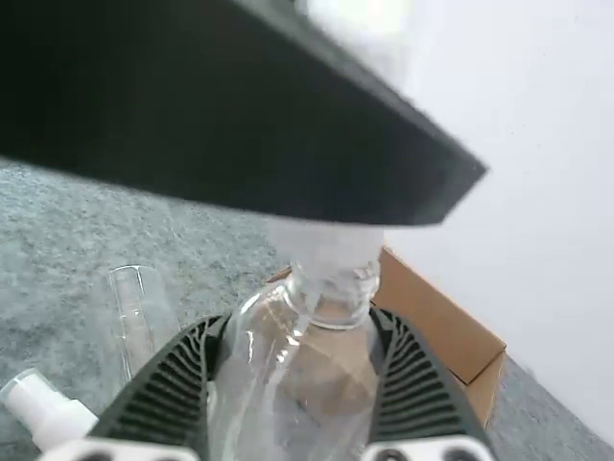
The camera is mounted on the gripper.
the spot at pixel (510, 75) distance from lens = 44.1 centimetres
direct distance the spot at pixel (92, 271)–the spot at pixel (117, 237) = 3.9 centimetres
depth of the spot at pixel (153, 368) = 9.4 centimetres
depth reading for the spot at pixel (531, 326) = 49.0 centimetres
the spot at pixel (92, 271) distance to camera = 26.7 centimetres
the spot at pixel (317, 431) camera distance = 11.0 centimetres
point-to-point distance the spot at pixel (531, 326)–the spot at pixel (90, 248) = 45.1 centimetres
